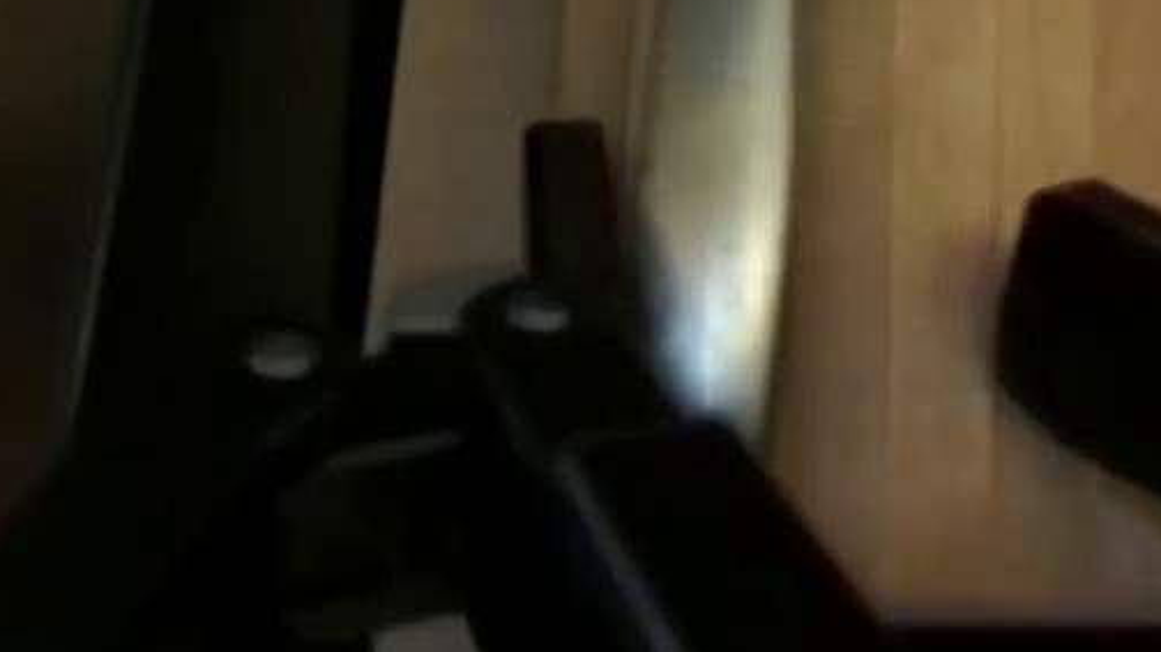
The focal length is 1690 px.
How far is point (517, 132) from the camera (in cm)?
18.6
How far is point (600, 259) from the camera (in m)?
0.138
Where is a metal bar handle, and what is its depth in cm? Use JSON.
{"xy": [731, 49], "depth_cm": 15.1}
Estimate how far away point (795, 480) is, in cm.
15.1
